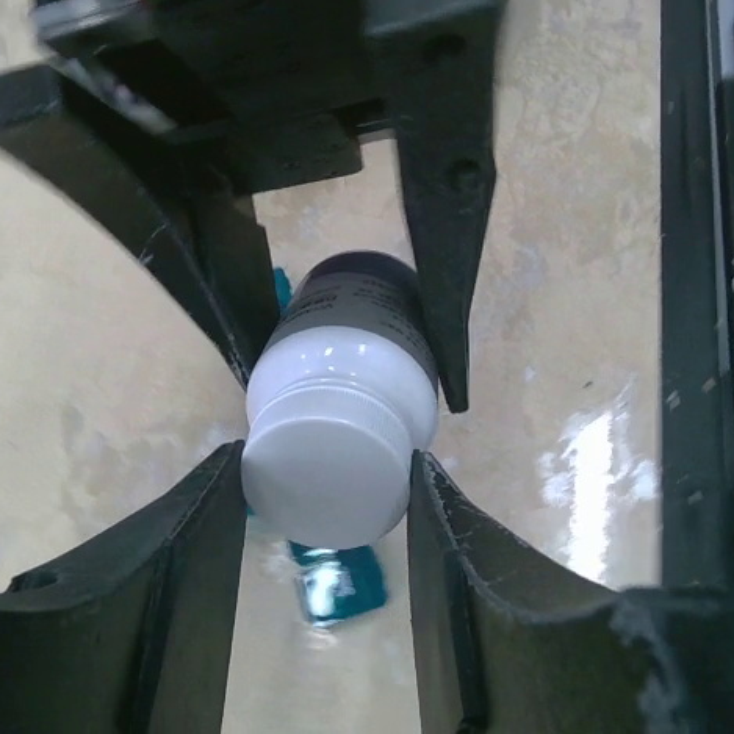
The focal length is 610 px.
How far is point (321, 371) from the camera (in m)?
0.14
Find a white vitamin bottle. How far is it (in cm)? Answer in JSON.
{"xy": [341, 393], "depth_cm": 13.4}
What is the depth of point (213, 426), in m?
0.35
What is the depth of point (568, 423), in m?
0.33
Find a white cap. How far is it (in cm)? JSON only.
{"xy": [327, 453], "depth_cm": 13.1}
